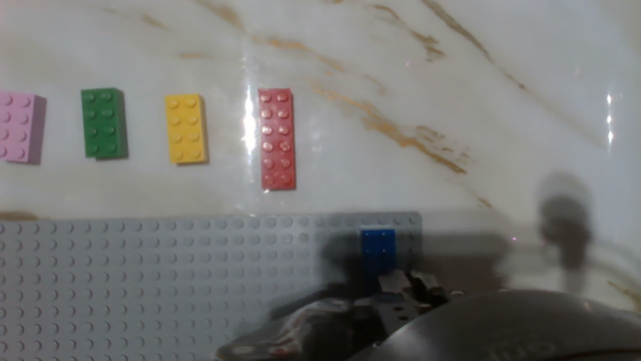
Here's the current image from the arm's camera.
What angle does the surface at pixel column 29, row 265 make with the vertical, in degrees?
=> 88
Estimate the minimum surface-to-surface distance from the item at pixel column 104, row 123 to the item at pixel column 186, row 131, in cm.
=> 2.0
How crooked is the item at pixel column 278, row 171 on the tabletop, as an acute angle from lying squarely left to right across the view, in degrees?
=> 88
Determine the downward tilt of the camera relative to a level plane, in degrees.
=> 88
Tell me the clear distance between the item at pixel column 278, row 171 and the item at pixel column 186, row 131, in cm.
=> 2.5
